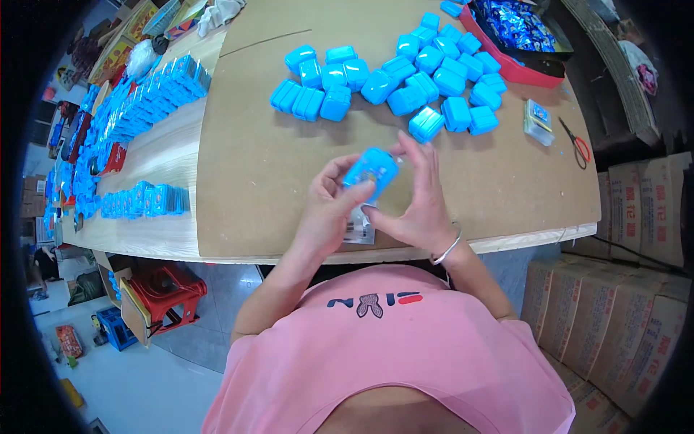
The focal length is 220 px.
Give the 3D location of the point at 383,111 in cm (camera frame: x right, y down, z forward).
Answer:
(4.2, -19.9, 37.6)

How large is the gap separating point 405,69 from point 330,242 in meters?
0.33

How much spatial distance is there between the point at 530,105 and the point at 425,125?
29.8 centimetres

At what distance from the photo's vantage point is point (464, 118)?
328mm

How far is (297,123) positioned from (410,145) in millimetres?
259

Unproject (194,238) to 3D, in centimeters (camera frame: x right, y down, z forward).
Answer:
(-35.7, 4.1, 37.8)

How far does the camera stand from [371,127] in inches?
14.74

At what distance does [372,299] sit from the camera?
0.865ft

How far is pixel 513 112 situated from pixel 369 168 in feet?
1.31

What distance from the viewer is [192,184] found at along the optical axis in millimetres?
391

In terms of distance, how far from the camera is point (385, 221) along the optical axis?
0.26m

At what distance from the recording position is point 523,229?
366 millimetres

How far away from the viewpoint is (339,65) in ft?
1.09

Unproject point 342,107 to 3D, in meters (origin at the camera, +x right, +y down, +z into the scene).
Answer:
(-0.031, -0.181, 0.329)

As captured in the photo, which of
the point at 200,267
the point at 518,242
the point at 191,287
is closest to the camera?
the point at 518,242

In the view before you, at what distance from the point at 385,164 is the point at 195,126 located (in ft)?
1.54

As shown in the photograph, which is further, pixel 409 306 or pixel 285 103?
pixel 285 103

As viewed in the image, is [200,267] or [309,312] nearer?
[309,312]

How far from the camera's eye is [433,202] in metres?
0.23

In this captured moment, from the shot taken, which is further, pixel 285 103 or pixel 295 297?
pixel 285 103

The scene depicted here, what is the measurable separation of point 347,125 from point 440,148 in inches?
6.84

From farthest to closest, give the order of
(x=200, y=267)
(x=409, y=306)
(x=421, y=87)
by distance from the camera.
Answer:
(x=200, y=267) > (x=421, y=87) > (x=409, y=306)

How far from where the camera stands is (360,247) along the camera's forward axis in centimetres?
37.7
